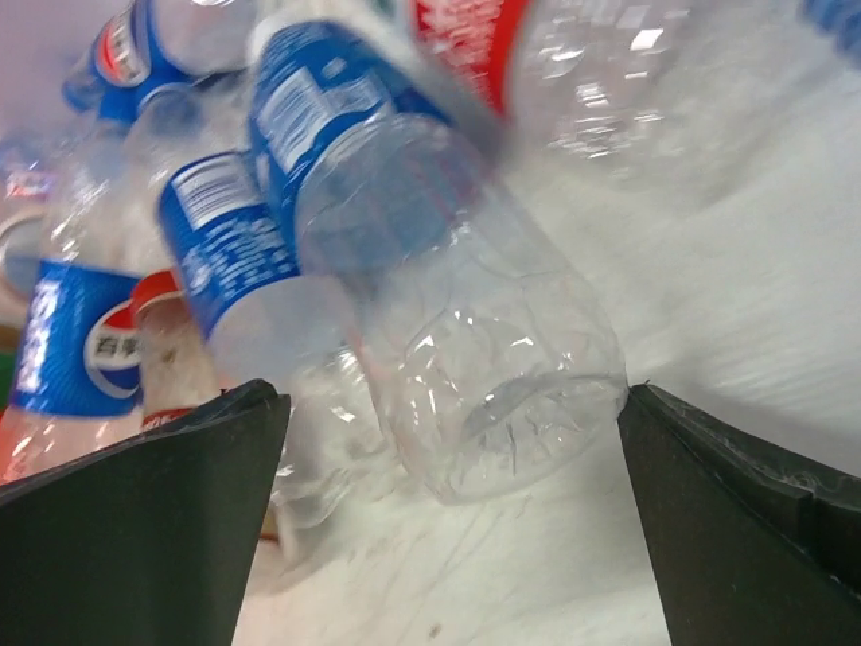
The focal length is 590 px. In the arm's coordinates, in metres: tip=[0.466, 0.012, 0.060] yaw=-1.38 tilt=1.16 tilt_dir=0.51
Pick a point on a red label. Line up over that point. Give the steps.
Red label: at (464, 27)
Going straight down, the gripper lands at: (450, 393)
Offset right in the image ≈ 0.011 m
Offset up in the image ≈ 0.095 m
Image right, in the arm's axes = (cos(yaw), sin(yaw)) = (cos(-1.38), sin(-1.38)) = (0.190, -0.982)
Image up, in the arm's axes = (-sin(yaw), cos(yaw)) = (0.982, 0.190)
Move = offset right * image right + offset up * image up = 0.011 * (0.190, -0.982) + 0.095 * (0.982, 0.190) = (0.095, 0.007) m
New position = tip + move = (0.466, 0.012) + (0.095, 0.007) = (0.561, 0.019) m
Length of the move = sqrt(0.095^2 + 0.007^2) = 0.095 m
Already lined up (within 0.02 m)? 0.095 >= 0.02, so no
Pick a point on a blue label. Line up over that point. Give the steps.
Blue label: at (76, 369)
Going straight down, the gripper lands at: (450, 393)
Offset right in the image ≈ -0.234 m
Offset up in the image ≈ 0.021 m
Image right, in the arm's axes = (cos(yaw), sin(yaw)) = (cos(-1.38), sin(-1.38)) = (0.190, -0.982)
Image up, in the arm's axes = (-sin(yaw), cos(yaw)) = (0.982, 0.190)
Move = offset right * image right + offset up * image up = -0.234 * (0.190, -0.982) + 0.021 * (0.982, 0.190) = (-0.024, 0.234) m
New position = tip + move = (0.466, 0.012) + (-0.024, 0.234) = (0.442, 0.246) m
Length of the move = sqrt((-0.024)^2 + 0.234^2) = 0.235 m
Already lined up (within 0.02 m)? 0.235 >= 0.02, so no
